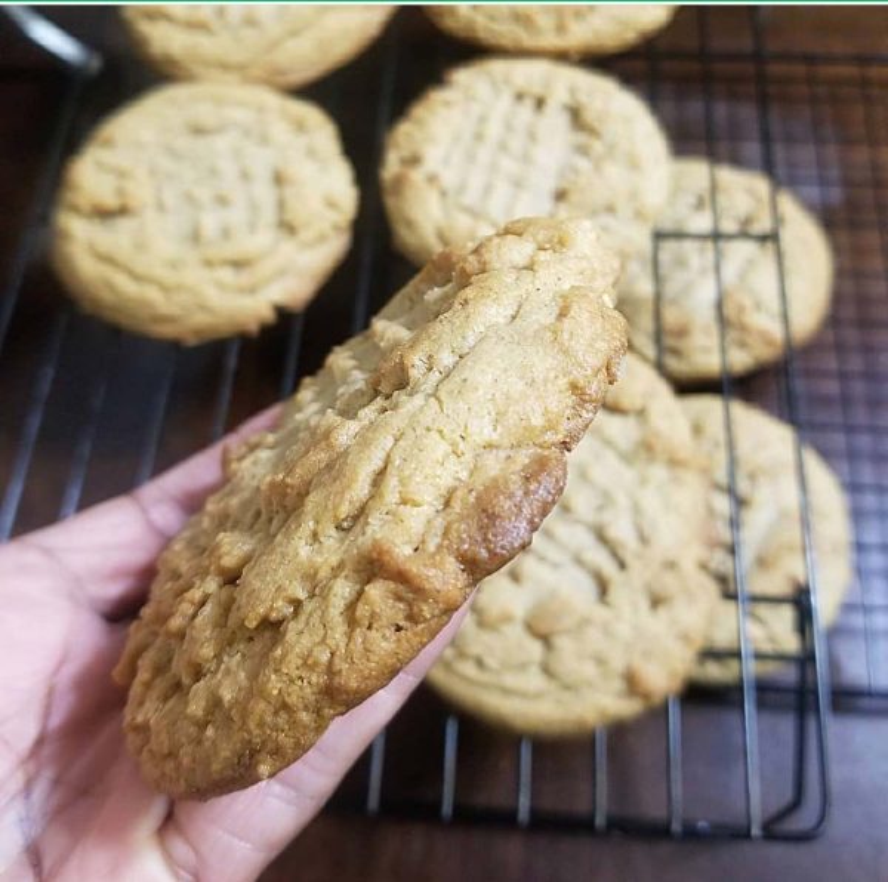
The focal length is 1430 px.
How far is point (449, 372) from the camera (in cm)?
19.6
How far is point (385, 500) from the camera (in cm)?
18.7
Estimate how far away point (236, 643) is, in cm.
20.2
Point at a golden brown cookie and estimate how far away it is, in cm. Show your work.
Location: (370, 505)
Endpoints: (144, 771), (597, 238)
Size in pixels = sqrt((597 - 144)^2 + (771 - 238)^2) = 699 px
Real size: about 9.5 cm
Depth = focal length * real size / size in pixels = 1430 * 9.5 / 699 = 19.4 cm
